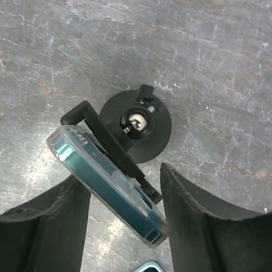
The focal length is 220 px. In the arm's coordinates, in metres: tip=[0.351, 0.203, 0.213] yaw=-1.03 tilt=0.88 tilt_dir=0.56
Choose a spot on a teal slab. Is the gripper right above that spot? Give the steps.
Teal slab: pixel (102, 181)
Spot straight below the gripper: (130, 152)
Error right in the image: about -0.010 m
Error up in the image: about -0.001 m
Image right, in the arm's axes = (cos(yaw), sin(yaw)) = (cos(-1.03), sin(-1.03)) = (0.515, -0.857)
Image up, in the arm's axes = (-sin(yaw), cos(yaw)) = (0.857, 0.515)
Move = error right * image right + error up * image up = -0.010 * (0.515, -0.857) + (-0.001) * (0.857, 0.515) = (-0.006, 0.008) m
Target = tip + move = (0.351, 0.203) + (-0.006, 0.008) = (0.345, 0.211) m
Length of the move = sqrt((-0.006)^2 + 0.008^2) = 0.010 m
Lined up (within 0.02 m)? 0.010 < 0.02, so yes
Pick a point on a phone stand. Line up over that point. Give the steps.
Phone stand: pixel (157, 138)
Spot straight below the gripper: (130, 152)
Error right in the image: about 0.041 m
Error up in the image: about 0.021 m
Image right, in the arm's axes = (cos(yaw), sin(yaw)) = (cos(-1.03), sin(-1.03)) = (0.515, -0.857)
Image up, in the arm's axes = (-sin(yaw), cos(yaw)) = (0.857, 0.515)
Move = error right * image right + error up * image up = 0.041 * (0.515, -0.857) + 0.021 * (0.857, 0.515) = (0.039, -0.024) m
Target = tip + move = (0.351, 0.203) + (0.039, -0.024) = (0.390, 0.179) m
Length of the move = sqrt(0.039^2 + (-0.024)^2) = 0.046 m
Lined up before moving (within 0.02 m)? 0.046 >= 0.02, so no
